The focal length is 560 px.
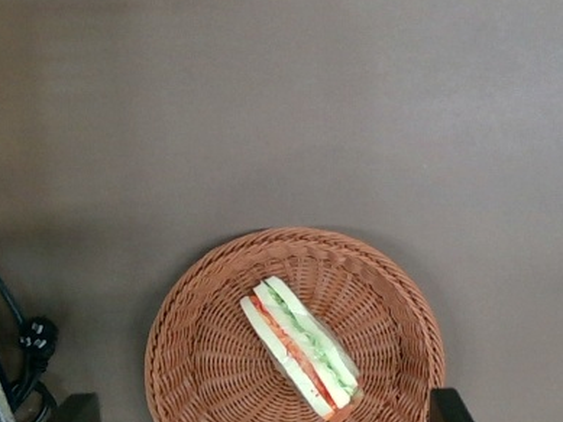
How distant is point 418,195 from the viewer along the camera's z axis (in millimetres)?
576

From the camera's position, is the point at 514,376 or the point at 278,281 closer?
the point at 278,281

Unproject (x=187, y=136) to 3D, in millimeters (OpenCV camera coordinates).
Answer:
(-93, -75, 579)

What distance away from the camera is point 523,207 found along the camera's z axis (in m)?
0.57

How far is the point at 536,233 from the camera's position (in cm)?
57.5

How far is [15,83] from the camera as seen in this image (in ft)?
1.90

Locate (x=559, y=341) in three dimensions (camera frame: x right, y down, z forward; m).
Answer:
(0.307, 0.145, 0.590)

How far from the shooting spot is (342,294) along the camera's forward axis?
0.58m

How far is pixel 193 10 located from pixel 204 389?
1.268 feet

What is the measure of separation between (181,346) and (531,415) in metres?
0.39

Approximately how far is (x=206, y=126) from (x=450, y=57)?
10.16 inches

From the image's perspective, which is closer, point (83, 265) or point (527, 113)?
point (527, 113)

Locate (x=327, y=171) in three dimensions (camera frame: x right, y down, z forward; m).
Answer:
(0.048, -0.041, 0.576)

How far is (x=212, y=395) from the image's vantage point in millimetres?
600

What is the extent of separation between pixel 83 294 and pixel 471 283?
1.339ft

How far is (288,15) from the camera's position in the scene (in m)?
0.56

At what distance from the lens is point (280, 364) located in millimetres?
521

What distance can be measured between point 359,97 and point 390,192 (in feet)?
0.34

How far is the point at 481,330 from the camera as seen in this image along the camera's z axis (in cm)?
59.2

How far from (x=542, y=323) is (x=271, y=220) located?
31.6cm
